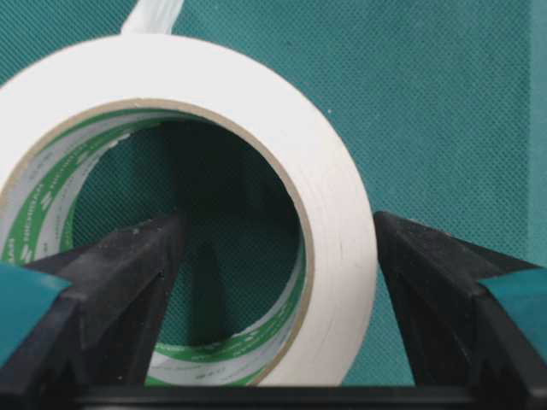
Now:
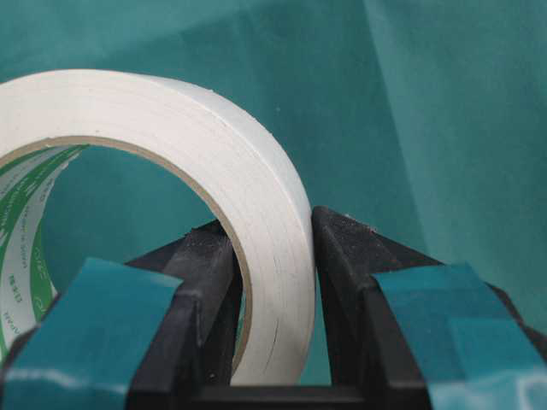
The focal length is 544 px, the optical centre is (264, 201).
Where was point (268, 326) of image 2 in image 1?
moved
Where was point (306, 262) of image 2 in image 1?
moved
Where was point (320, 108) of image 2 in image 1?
[454, 149]
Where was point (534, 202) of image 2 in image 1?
out of view
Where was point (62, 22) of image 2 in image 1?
out of view
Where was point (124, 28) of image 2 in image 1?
out of view
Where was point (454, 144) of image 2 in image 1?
out of view
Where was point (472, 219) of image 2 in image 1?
out of view
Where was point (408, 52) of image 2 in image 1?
out of view
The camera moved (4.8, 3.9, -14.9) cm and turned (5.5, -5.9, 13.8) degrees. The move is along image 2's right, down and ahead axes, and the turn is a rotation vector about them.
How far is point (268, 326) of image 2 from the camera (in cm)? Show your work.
In image 1: it moved, so can't triangulate
Depth by eye: about 12.8 cm
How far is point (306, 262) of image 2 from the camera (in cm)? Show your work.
In image 1: it moved, so can't triangulate
Depth by eye: about 12.3 cm
